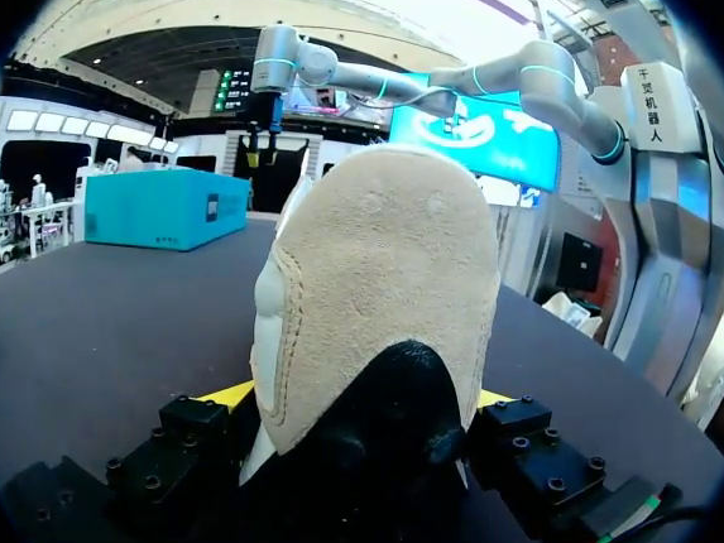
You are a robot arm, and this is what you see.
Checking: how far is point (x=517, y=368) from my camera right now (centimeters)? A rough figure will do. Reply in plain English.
In this image, the depth of point (x=517, y=368) is roughly 20cm.

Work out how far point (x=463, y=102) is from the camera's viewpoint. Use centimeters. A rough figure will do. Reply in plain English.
Point (x=463, y=102) lies at roughly 129cm from the camera.

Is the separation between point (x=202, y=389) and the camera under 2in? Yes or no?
no

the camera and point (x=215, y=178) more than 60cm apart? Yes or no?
no

